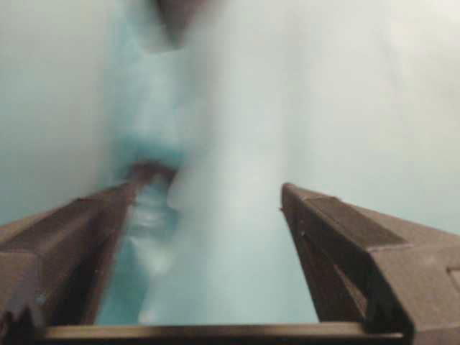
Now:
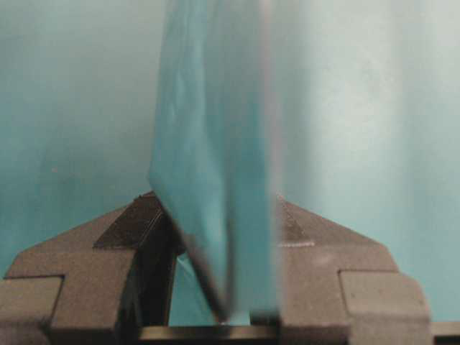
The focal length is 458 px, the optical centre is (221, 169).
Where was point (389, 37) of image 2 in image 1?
[284, 118]
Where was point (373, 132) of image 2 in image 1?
[266, 178]
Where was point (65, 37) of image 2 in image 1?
[39, 77]
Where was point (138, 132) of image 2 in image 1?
[87, 151]
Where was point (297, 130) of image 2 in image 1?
[211, 168]
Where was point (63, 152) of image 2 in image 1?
[23, 156]
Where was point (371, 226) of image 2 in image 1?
[259, 241]
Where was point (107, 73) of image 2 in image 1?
[69, 108]
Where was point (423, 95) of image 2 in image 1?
[305, 158]
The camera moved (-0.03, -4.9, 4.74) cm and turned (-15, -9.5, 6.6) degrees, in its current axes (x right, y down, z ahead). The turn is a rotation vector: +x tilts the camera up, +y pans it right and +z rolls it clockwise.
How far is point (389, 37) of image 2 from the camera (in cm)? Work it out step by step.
In image 1: (284, 118)
Lens distortion: small
Corrected for the turn = (284, 118) rotated by (15, 9.5, -6.6) degrees = (357, -27)
Disparity in y = -27 - 37 = -64 px
Pixels from centre = -27 - 169 = -196 px
Depth = (focal length * move down - pixels from centre * move ahead) / disparity = (458 * (-4.9) - (-196) * 4.74) / (-64) = (-2244.2 - (-929.04)) / (-64) = -1315.16 / (-64) = 20.5 cm
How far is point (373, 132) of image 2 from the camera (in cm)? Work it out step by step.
In image 1: (266, 178)
Lens distortion: small
Corrected for the turn = (266, 178) rotated by (15, 9.5, -6.6) degrees = (341, 44)
Disparity in y = 44 - 132 = -88 px
Pixels from centre = 44 - 169 = -125 px
Depth = (focal length * move down - pixels from centre * move ahead) / disparity = (458 * (-4.9) - (-125) * 4.74) / (-88) = (-2244.2 - (-592.5)) / (-88) = -1651.7 / (-88) = 18.8 cm
